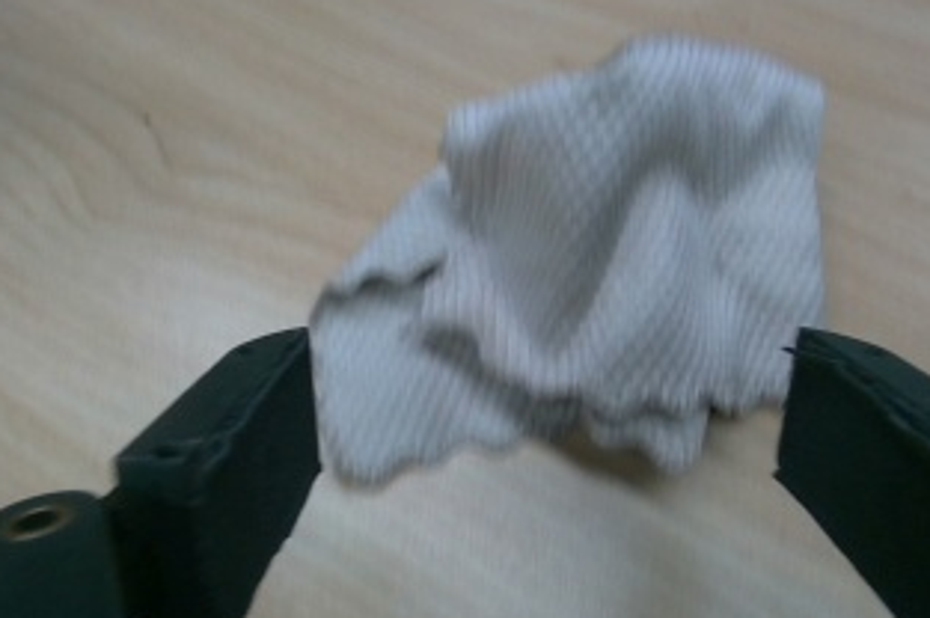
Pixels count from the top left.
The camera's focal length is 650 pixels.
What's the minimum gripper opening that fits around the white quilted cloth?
I'd put it at 7.4 cm.

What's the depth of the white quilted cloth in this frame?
Roughly 13.0 cm.

